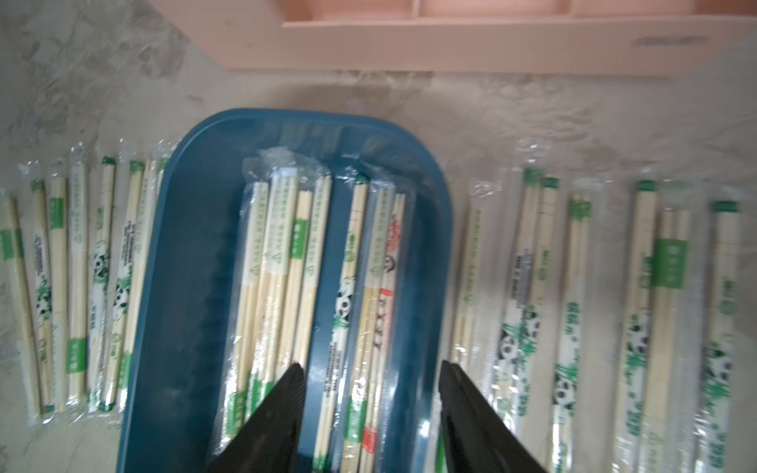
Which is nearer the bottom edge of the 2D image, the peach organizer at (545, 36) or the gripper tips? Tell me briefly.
The gripper tips are closer to the bottom edge than the peach organizer at (545, 36).
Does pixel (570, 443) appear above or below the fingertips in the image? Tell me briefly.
Pixel (570, 443) appears below the fingertips in the image.
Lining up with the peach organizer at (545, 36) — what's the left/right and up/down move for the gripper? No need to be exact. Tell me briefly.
Go 9 cm right and 11 cm up.
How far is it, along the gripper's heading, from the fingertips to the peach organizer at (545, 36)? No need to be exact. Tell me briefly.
I'd say 12 cm.
